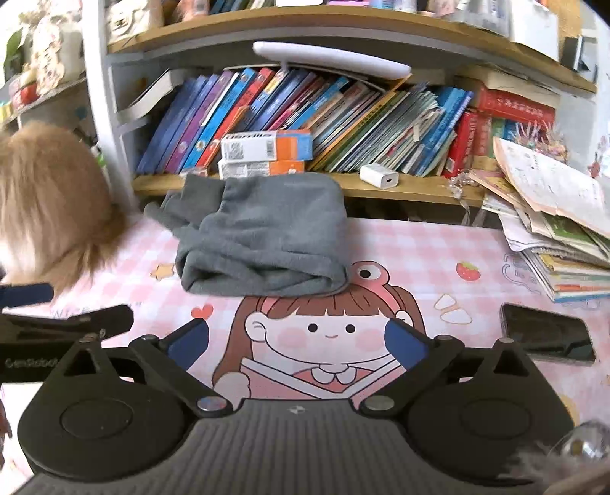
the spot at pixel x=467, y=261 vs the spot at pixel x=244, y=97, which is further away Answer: the spot at pixel x=244, y=97
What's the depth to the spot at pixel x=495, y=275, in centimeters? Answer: 32.1 centimeters
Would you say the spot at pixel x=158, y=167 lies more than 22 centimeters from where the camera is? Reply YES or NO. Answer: YES
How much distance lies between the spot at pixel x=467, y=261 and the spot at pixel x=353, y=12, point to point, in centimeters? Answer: 38.3 centimeters
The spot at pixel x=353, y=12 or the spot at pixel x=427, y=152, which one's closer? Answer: the spot at pixel x=353, y=12
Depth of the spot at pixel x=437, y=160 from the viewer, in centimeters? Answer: 46.1 centimeters
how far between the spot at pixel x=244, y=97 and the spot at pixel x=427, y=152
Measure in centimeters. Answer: 34.0 centimeters
